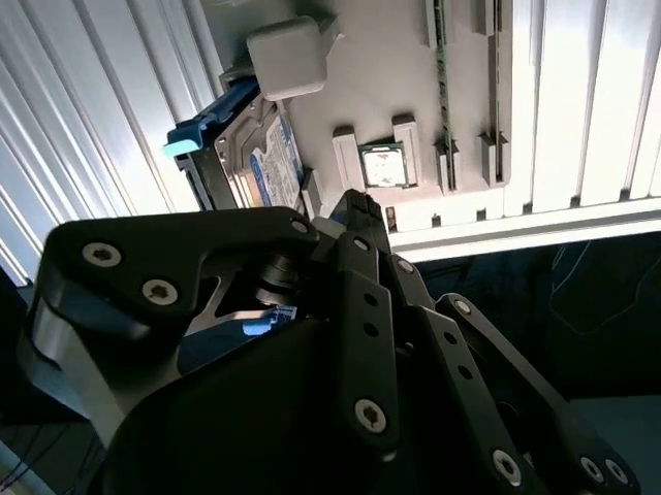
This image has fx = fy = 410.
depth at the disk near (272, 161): 0.258 metres.
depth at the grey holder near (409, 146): 0.318 metres.
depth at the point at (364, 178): 0.337 metres.
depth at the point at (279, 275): 0.110 metres.
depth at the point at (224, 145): 0.191 metres.
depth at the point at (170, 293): 0.073 metres.
